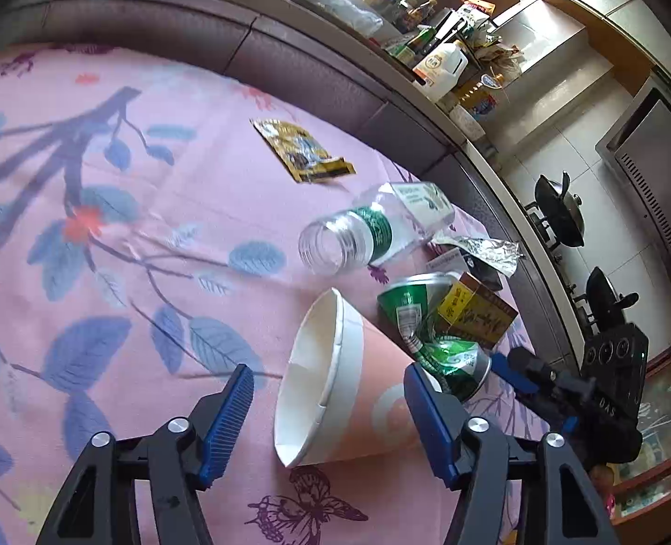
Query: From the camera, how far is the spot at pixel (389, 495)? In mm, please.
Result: Close to 144 millimetres.
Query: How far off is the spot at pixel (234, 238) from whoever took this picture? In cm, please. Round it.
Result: It's 17 centimetres away.
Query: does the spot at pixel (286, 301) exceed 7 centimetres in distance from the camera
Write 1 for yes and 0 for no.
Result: 1
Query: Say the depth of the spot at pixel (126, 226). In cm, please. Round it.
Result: The spot at pixel (126, 226) sits about 13 centimetres away.
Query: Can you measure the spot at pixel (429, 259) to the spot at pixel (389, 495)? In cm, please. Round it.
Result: roughly 26 centimetres
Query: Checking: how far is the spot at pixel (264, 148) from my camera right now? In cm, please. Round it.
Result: 25 centimetres.
